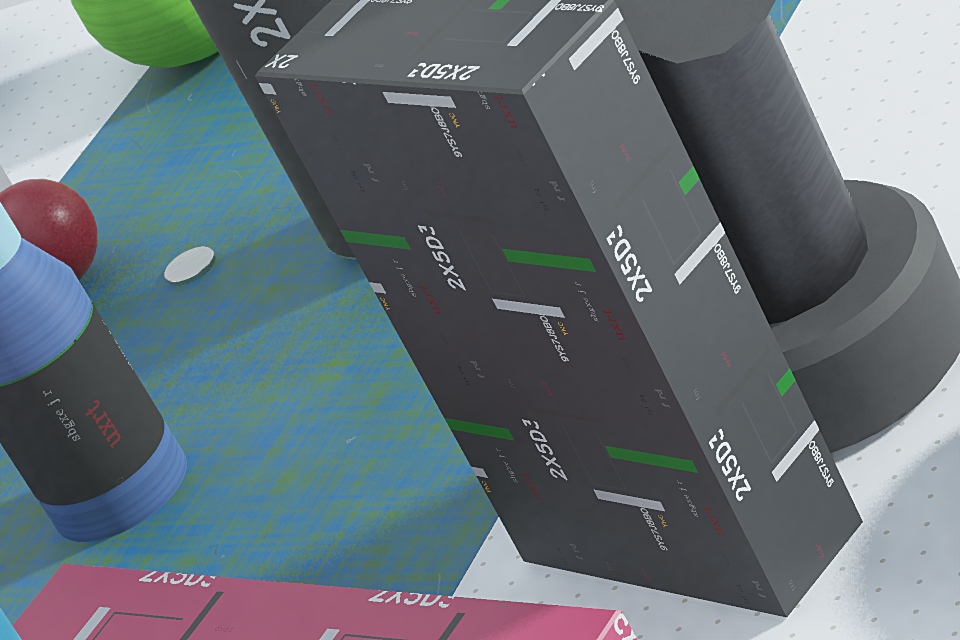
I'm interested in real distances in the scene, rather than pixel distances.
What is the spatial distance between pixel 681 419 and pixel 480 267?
61mm

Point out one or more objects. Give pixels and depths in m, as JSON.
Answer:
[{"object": "box", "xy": [566, 291], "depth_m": 0.774}]

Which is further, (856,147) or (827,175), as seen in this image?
(856,147)

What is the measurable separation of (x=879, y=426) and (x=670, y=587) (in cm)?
7.0

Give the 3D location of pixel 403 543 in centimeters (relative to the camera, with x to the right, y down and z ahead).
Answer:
(-2.1, 6.2, 91.0)

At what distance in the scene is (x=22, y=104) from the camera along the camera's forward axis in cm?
125.4

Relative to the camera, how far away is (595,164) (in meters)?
0.75

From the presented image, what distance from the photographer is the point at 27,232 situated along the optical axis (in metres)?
1.09

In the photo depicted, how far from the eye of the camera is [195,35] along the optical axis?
1186 mm

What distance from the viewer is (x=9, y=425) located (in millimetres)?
958

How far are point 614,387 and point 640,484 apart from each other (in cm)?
3.5

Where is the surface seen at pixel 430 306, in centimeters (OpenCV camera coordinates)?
(-1.2, -0.3, 81.8)

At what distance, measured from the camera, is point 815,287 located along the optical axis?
0.85 m

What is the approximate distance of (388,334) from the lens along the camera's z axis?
1.00 meters

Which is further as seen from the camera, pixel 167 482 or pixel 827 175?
pixel 167 482

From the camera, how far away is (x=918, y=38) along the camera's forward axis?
1.01m

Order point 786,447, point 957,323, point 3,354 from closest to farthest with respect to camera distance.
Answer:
point 786,447 → point 957,323 → point 3,354

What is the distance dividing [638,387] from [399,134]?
8.3cm
